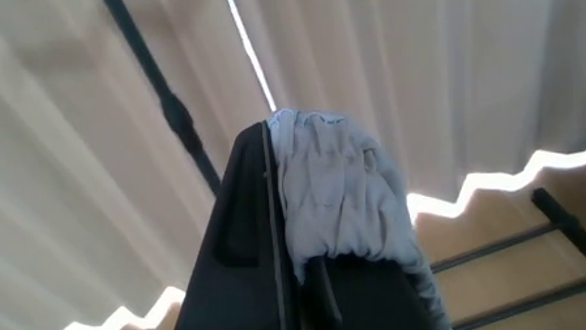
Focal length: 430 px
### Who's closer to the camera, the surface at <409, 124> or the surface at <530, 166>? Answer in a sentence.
Of the surface at <409, 124> and the surface at <530, 166>, nearest the camera position is the surface at <409, 124>.

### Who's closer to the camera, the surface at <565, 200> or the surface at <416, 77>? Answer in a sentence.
Of the surface at <565, 200> and the surface at <416, 77>, nearest the camera position is the surface at <416, 77>.

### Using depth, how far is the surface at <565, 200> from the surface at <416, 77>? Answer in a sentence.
The surface at <565, 200> and the surface at <416, 77> sit about 22.9 in from each other.

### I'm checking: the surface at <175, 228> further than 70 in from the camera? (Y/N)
N

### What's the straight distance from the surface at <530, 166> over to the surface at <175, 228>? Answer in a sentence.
As the crow flies, the surface at <530, 166> to the surface at <175, 228> is 39.3 in.

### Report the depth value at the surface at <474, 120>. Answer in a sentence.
In this image, the depth of the surface at <474, 120> is roughly 42.8 in.

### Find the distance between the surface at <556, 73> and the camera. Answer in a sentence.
Measured from the camera, the surface at <556, 73> is 41.0 in away.

